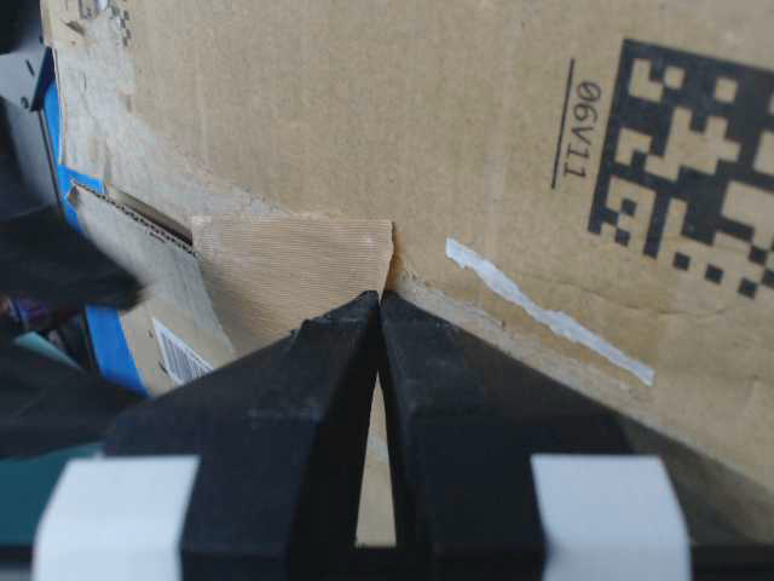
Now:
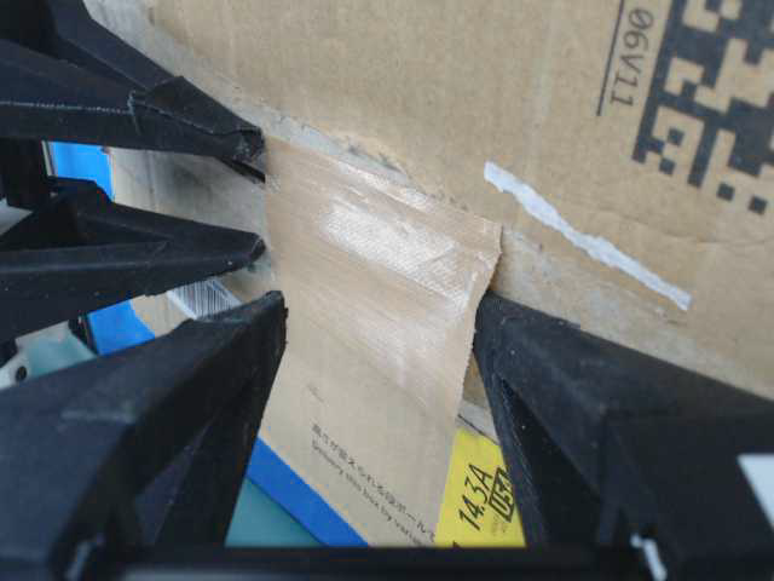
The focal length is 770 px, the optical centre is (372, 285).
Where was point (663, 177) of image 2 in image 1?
[619, 248]
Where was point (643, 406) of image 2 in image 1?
on the gripper
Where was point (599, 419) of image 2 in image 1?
on the gripper
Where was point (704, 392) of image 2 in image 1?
on the gripper
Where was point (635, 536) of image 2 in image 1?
on the gripper
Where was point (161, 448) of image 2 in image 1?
on the gripper
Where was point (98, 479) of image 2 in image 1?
on the gripper
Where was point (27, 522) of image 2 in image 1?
on the gripper
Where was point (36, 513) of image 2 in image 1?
on the gripper
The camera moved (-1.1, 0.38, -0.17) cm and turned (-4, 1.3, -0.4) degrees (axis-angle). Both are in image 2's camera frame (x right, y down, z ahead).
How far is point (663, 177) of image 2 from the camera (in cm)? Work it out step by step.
Match in image 1: (619, 248)
Lens distortion: small
With the camera's turn undone = (619, 248) rotated by (4, -1.3, 0.4) degrees = (602, 196)
Disparity in x = 602 - 663 = -61 px
Pixels from centre = 602 - 372 = 230 px
Depth = (focal length × move right - pixels from centre × move ahead) / disparity = (770 × (-1.1) - 230 × (-0.17)) / (-61) = (-847 - (-39.1)) / (-61) = -807.9 / (-61) = 13.2 cm
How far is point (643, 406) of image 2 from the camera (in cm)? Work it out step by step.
Match in image 1: it moves with the camera, so can't triangulate
Depth ≈ 9.6 cm
